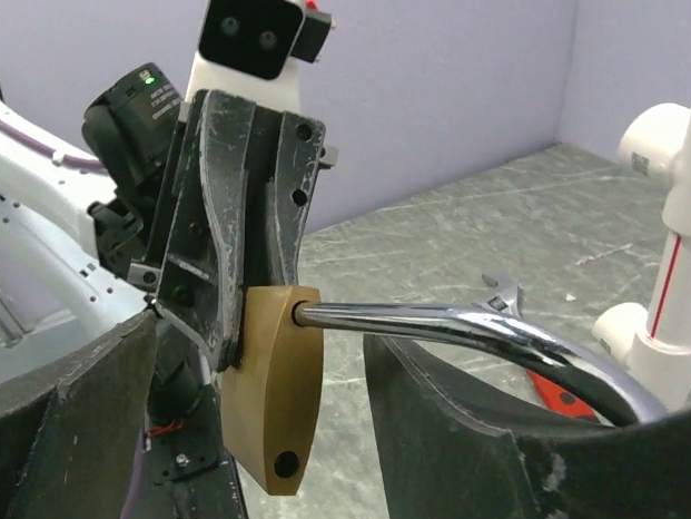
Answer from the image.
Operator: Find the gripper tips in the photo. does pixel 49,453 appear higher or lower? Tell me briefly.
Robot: In the photo, pixel 49,453 appears lower than the gripper tips.
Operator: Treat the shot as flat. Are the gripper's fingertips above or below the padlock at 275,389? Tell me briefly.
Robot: The gripper's fingertips appear above the padlock at 275,389 in the shot.
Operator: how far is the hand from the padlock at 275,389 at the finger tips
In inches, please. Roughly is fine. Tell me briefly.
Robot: Looks like 1 inch.
